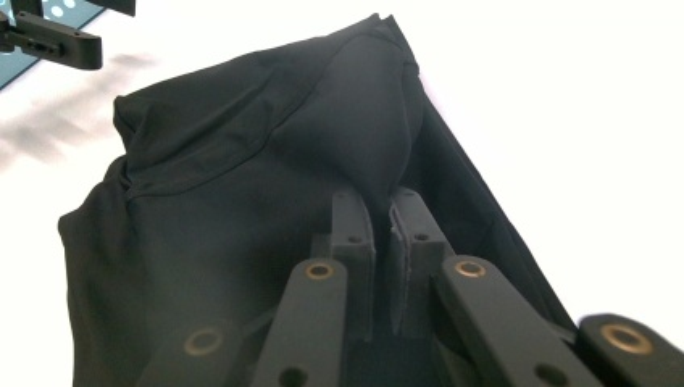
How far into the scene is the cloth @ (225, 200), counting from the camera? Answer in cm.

approx. 17.0 cm

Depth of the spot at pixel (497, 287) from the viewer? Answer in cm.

approx. 6.4 cm

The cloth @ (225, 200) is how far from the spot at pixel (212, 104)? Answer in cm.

approx. 7.1 cm

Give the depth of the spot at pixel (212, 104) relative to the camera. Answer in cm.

approx. 20.8 cm

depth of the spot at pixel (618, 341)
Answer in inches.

approx. 2.1 in

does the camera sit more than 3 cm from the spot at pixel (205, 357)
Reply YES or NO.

YES

